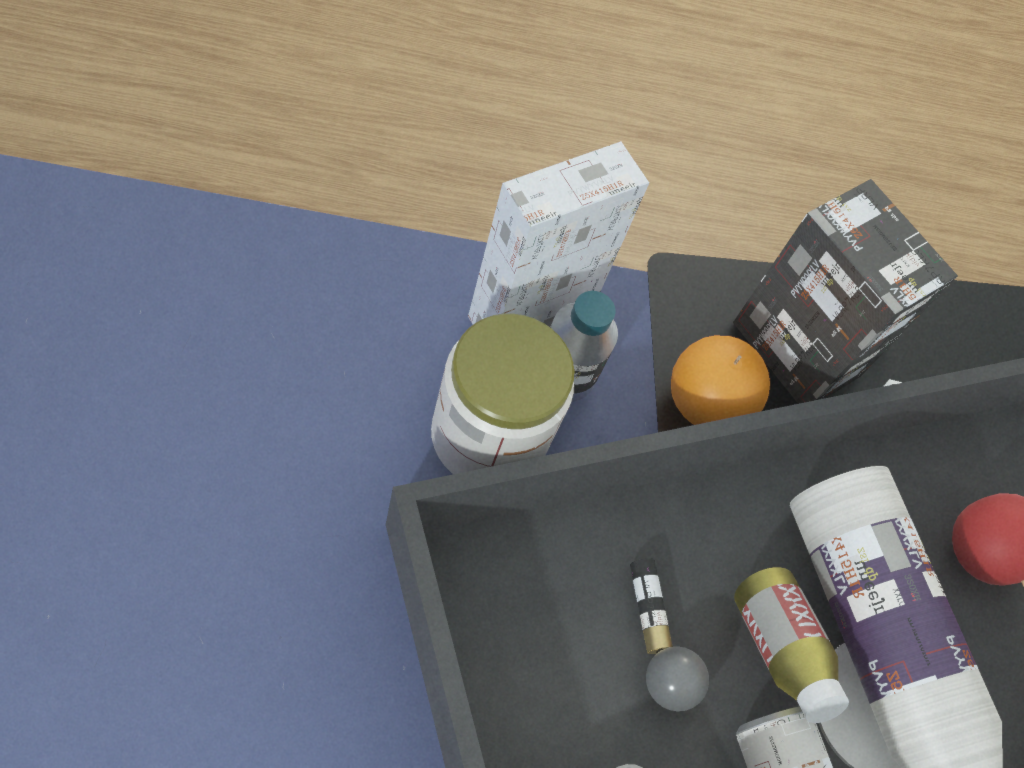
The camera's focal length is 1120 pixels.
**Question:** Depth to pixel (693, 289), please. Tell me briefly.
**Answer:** Pixel (693, 289) sits 94.4cm from the camera.

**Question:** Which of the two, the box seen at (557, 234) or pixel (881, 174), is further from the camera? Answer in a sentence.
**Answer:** Between the box seen at (557, 234) and pixel (881, 174), the more distant from the lens is pixel (881, 174).

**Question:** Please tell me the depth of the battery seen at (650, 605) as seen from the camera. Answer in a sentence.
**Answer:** The distance between the camera and the battery seen at (650, 605) comes out to 79.0cm.

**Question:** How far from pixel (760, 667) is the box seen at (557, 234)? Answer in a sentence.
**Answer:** The 3D distance between the box seen at (557, 234) and pixel (760, 667) comes to 34.1cm.

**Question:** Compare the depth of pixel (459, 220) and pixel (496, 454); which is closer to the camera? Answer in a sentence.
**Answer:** Of pixel (459, 220) and pixel (496, 454), the shallower in depth is pixel (496, 454).

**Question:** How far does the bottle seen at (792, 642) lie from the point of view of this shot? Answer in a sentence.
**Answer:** The bottle seen at (792, 642) appears at a camera distance of 74.4cm.

